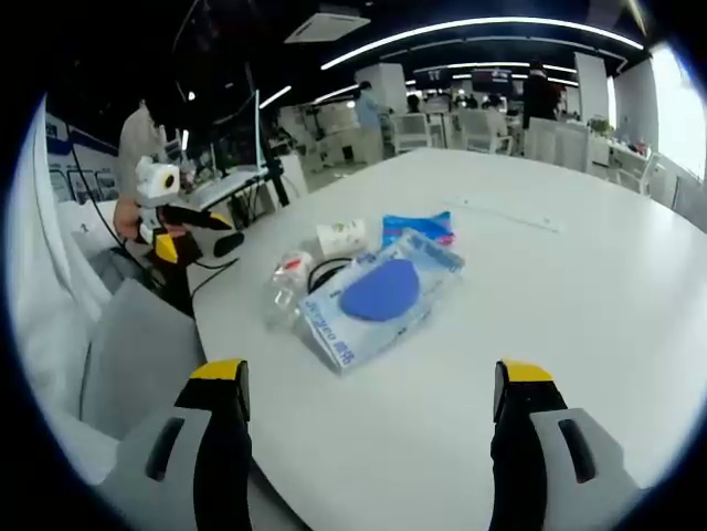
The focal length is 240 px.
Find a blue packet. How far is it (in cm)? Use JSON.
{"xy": [435, 227], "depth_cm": 41.1}
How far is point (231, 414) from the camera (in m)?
0.06
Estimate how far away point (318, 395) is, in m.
0.21
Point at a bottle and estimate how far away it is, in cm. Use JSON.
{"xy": [285, 288], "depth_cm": 30.5}
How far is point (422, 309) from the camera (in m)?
0.27
